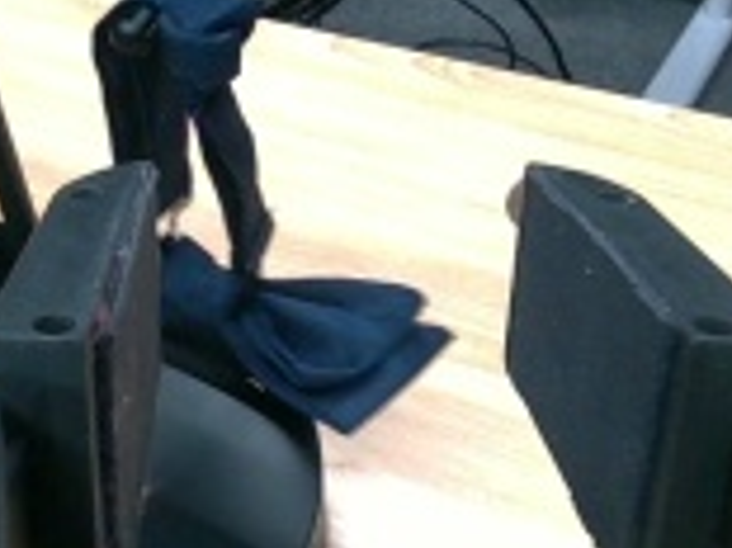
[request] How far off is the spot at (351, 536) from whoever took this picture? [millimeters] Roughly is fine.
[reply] Around 324 millimeters
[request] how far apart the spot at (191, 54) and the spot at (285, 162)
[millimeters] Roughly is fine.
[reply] Around 256 millimeters
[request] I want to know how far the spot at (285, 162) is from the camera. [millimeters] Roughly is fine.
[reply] Around 456 millimeters
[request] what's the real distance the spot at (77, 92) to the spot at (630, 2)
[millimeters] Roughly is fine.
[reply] Around 1467 millimeters
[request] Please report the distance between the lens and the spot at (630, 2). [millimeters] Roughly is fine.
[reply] Around 1789 millimeters
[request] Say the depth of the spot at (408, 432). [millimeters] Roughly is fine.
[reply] Around 351 millimeters
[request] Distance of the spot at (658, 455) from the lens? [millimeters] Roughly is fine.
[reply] Around 81 millimeters
